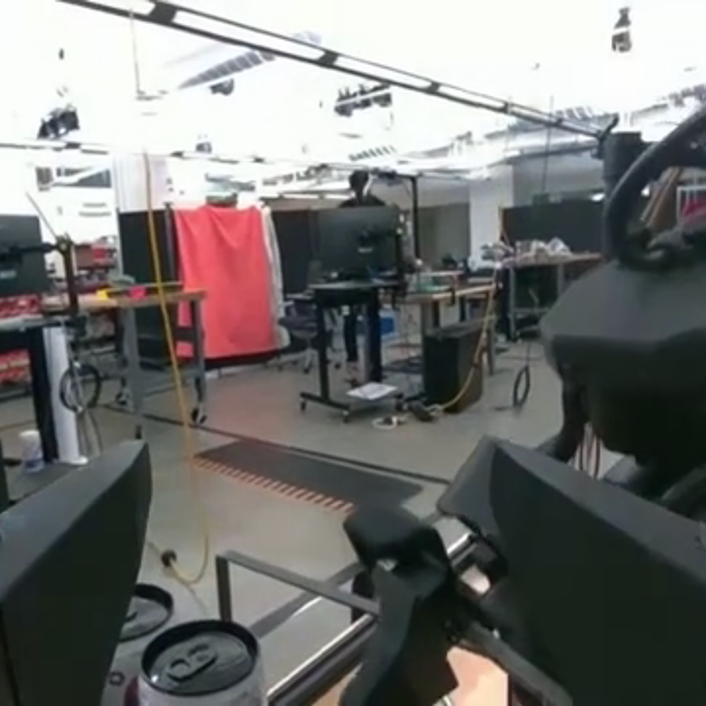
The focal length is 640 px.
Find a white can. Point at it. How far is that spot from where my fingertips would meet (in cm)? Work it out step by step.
Where the fingertips would meet: at (323, 470), depth ≈ 11.0 cm
White can: at (201, 659), depth ≈ 28.3 cm
Forward = object depth − fingertip depth = 28.3 − 11.0 = 17.3 cm
Right of the fingertips ≈ -3.9 cm
Down from the fingertips ≈ 11.6 cm
Total distance = √(forward² + right² + down²) = √(17.3² + (-3.9)² + 11.6²) = 21.2 cm
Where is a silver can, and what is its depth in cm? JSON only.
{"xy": [151, 606], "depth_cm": 33.2}
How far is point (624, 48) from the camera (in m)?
4.763
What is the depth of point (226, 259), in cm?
543.7
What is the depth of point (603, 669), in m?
0.077
